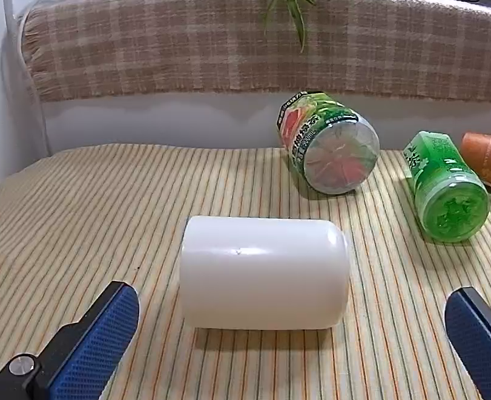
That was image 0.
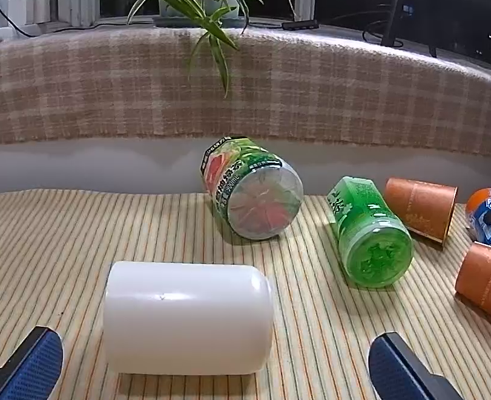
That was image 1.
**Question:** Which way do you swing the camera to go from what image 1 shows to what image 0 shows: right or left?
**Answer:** Left.

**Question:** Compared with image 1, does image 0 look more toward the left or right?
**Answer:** Left.

